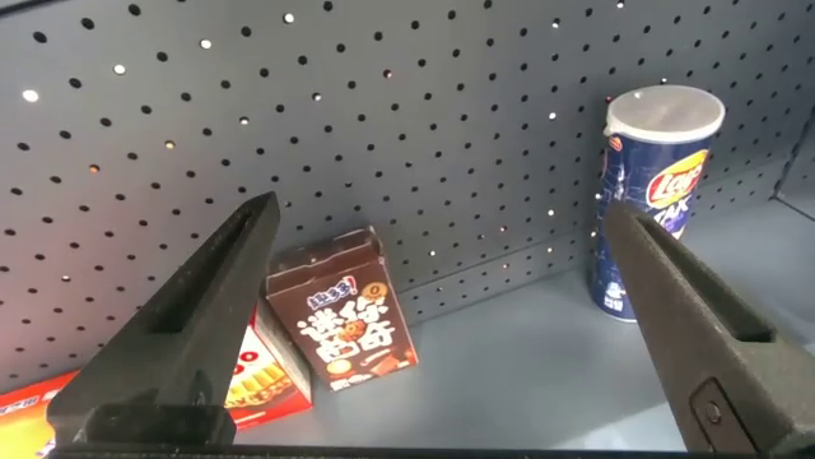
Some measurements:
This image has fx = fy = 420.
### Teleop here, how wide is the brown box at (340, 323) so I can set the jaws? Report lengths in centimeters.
9.2 centimeters

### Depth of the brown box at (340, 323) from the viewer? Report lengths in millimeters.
348 millimeters

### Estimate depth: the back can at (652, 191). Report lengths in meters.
0.299 meters

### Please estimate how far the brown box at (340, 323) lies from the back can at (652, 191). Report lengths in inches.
10.1 inches

